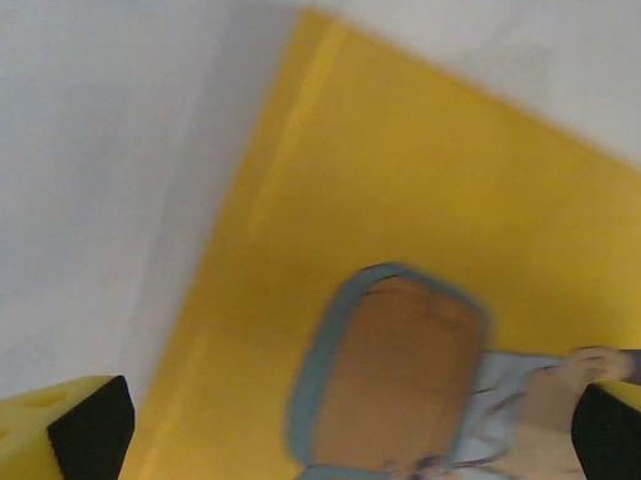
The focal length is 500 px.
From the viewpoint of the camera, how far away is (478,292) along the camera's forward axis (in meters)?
0.088

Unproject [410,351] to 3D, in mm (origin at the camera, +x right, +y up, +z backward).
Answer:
(17, -21, -94)

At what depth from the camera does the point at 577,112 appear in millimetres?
88

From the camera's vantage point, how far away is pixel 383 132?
86 mm

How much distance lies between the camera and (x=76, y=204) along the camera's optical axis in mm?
125

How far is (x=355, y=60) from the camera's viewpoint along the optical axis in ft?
0.278

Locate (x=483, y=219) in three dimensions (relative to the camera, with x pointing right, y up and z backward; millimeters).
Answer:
(28, 4, -84)

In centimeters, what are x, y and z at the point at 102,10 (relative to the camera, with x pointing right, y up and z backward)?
(-4.8, 5.1, -11.0)

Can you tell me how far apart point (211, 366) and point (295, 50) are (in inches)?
2.70

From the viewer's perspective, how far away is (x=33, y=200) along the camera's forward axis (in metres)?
0.129

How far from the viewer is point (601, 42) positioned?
84 mm

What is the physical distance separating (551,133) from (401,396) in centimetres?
5.6

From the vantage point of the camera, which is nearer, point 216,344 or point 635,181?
point 635,181

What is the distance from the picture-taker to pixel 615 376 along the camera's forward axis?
83 mm

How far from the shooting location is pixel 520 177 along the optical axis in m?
0.081

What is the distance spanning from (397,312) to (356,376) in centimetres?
1.7

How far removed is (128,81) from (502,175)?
8.4cm

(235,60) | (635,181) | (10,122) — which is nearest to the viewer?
(635,181)

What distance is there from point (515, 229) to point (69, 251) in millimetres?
108

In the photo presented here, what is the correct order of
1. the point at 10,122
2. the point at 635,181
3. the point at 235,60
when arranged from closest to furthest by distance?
the point at 635,181 → the point at 235,60 → the point at 10,122

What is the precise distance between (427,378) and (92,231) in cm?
8.8

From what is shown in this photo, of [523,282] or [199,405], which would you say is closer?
[523,282]
